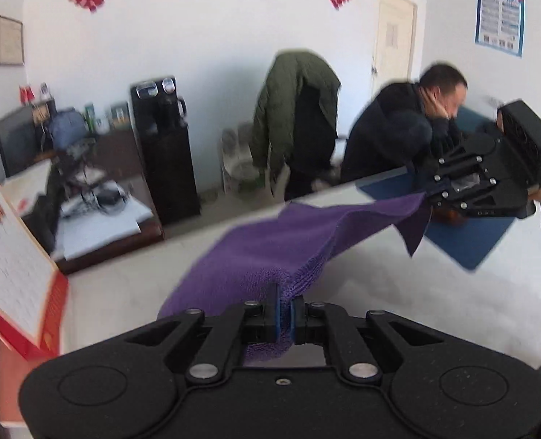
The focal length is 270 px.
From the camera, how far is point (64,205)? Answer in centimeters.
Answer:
~62.8 cm
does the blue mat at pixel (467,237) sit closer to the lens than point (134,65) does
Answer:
Yep
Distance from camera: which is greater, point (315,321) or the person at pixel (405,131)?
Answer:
The person at pixel (405,131)
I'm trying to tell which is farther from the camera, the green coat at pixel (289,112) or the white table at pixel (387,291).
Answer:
The green coat
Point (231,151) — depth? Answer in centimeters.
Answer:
~199.6 cm
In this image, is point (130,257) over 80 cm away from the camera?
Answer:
Nope
